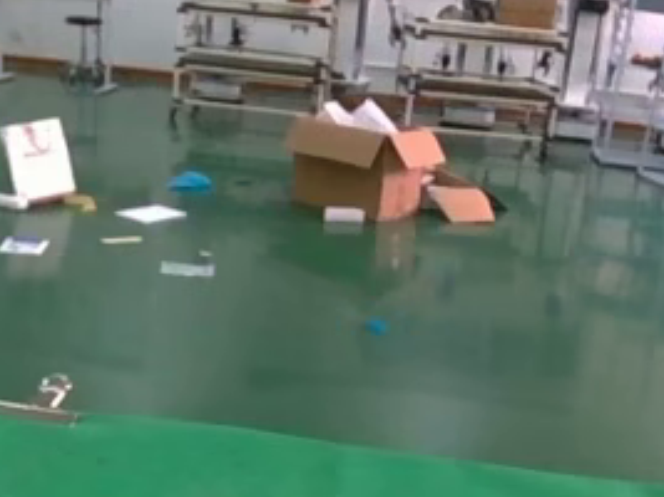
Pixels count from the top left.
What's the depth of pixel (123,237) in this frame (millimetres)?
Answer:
Looks like 3676 mm.
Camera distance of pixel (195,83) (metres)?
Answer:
The depth is 5.541 m.
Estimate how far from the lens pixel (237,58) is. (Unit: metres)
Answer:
5.287 m or so.
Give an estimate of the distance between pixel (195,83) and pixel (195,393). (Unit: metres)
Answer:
Roughly 3.282 m.
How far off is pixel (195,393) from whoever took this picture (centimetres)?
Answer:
Somewhere near 255.9 cm.
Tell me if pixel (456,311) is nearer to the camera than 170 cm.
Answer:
nope
